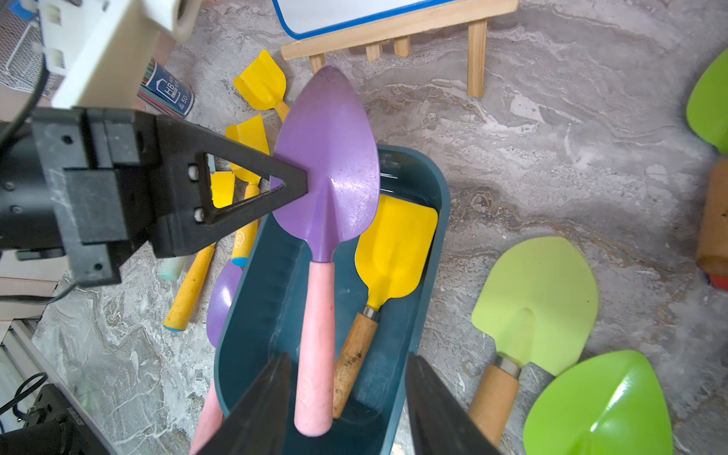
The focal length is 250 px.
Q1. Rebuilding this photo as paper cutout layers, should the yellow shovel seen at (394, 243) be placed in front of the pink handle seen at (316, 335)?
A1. no

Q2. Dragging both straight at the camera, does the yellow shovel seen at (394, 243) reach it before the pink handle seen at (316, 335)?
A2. no

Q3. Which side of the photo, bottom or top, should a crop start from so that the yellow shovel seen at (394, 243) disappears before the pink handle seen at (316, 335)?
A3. top

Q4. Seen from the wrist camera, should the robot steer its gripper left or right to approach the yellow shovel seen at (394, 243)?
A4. right

